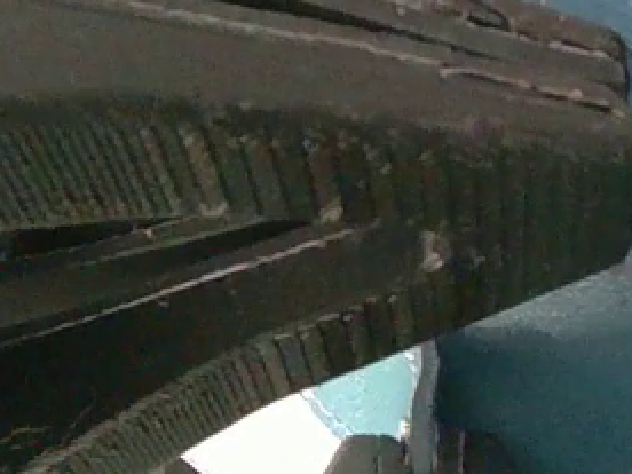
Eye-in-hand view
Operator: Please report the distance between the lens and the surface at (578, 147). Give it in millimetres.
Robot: 64 mm
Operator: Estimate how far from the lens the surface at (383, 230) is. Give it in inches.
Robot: 2.9 in
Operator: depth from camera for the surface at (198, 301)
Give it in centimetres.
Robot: 8.3 cm
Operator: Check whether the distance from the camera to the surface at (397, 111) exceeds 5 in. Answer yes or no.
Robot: no
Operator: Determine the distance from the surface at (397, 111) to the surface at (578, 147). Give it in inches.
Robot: 0.5 in
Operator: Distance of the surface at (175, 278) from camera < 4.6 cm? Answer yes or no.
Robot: no
